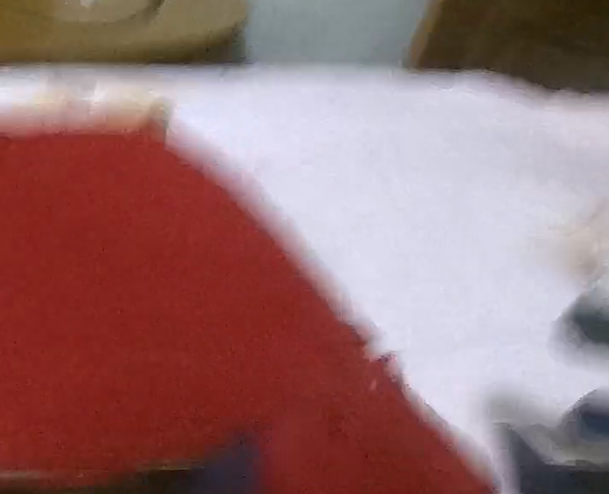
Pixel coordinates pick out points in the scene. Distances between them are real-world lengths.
point-to-point distance point (487, 74)–point (418, 41): 0.6 ft
point-to-point distance point (606, 435)–point (398, 9): 4.2 ft
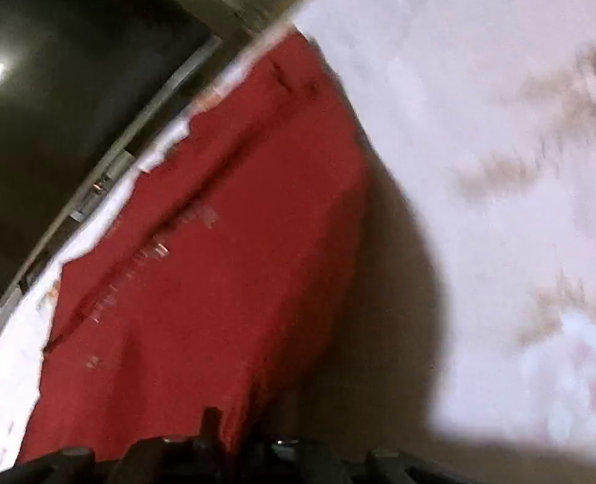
point-to-point distance point (99, 183)–point (440, 117): 3.8 ft
point-to-point distance point (47, 316)–point (300, 96): 1.6 ft
